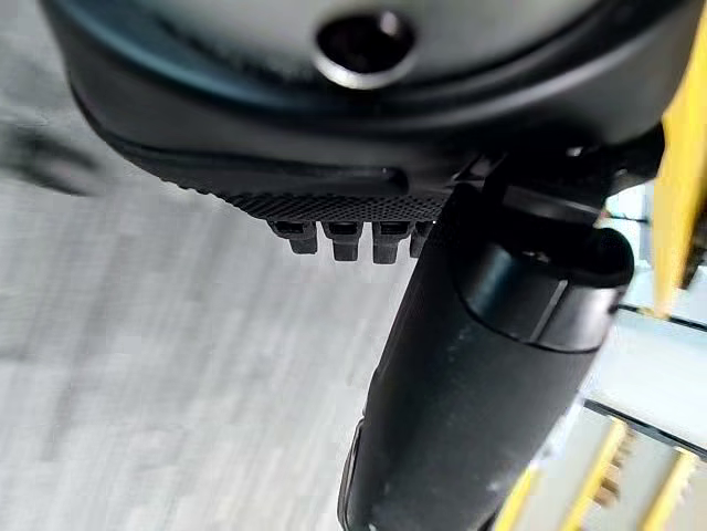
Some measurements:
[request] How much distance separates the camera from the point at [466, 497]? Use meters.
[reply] Depth: 0.073 meters.
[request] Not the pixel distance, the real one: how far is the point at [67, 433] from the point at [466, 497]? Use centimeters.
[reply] It comes to 74.8 centimeters.
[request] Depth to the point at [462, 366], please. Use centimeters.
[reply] Approximately 6.2 centimeters.
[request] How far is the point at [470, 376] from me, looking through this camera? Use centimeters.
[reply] About 6.2 centimeters.
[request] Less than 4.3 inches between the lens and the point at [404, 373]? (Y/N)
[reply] Y
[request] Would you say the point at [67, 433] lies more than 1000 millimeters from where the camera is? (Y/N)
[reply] N
